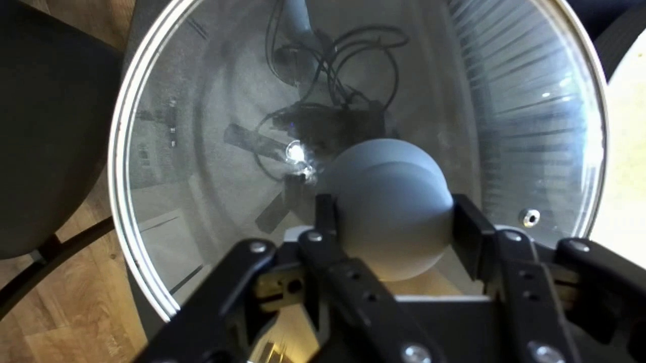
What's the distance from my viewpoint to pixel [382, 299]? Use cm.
About 8.7 centimeters
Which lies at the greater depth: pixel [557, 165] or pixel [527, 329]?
Pixel [557, 165]
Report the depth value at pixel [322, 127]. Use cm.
About 27.0 centimeters
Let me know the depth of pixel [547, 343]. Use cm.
About 7.2 centimeters
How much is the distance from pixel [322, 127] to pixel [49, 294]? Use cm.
About 134.8 centimeters
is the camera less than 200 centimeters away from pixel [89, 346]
Yes
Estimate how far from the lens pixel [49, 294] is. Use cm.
About 119.9 centimeters
